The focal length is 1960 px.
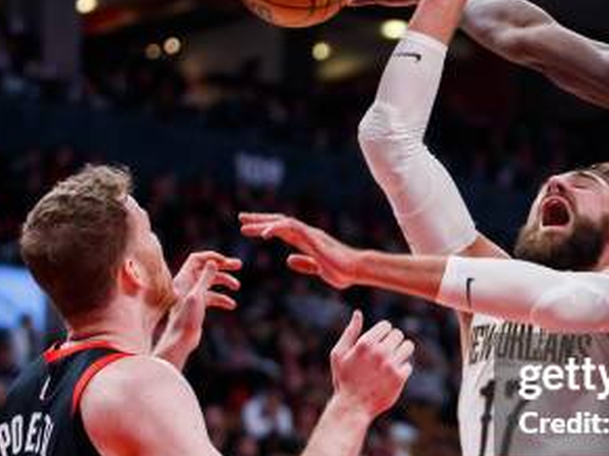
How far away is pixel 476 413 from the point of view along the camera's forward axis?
16.5ft

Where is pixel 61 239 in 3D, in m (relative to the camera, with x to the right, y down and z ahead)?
(-0.48, 0.02, 3.93)

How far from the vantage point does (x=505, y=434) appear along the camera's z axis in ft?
16.2

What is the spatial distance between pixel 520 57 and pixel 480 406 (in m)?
0.91

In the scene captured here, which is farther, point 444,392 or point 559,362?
point 444,392

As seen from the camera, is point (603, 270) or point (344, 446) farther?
point (603, 270)

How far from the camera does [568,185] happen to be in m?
5.15

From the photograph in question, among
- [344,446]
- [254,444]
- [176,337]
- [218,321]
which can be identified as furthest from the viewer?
[218,321]

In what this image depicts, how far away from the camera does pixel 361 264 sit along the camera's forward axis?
4.21 m

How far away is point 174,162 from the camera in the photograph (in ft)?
73.2

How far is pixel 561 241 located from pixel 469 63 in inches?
1017

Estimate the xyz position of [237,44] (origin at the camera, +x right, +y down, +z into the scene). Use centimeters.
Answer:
(-96, -264, 2836)

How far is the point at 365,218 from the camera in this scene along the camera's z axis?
2298cm

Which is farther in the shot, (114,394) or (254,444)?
(254,444)

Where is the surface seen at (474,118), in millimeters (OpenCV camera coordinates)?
(2426, -1573, 27982)

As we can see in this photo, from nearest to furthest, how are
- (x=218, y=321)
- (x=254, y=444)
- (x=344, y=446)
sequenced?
(x=344, y=446), (x=254, y=444), (x=218, y=321)

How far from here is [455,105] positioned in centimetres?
2960

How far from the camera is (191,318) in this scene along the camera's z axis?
177 inches

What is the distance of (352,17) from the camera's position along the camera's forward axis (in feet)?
92.9

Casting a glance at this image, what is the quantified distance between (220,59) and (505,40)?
77.4ft

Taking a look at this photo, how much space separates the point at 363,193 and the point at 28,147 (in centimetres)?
442

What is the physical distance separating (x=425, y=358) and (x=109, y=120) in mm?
4590

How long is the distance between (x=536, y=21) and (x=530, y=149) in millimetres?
21771
